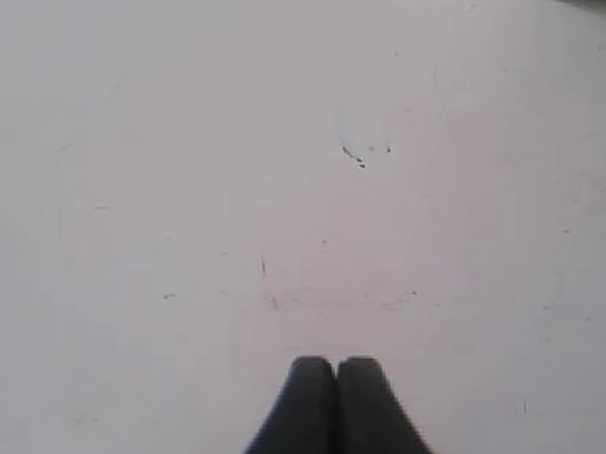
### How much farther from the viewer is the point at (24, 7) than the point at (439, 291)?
About 0.079m.

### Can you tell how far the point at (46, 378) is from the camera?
About 0.254m.

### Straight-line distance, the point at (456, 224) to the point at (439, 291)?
About 0.039m.

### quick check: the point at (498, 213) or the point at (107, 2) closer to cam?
The point at (498, 213).

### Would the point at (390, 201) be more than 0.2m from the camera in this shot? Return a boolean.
True

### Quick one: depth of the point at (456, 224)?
About 0.333m.

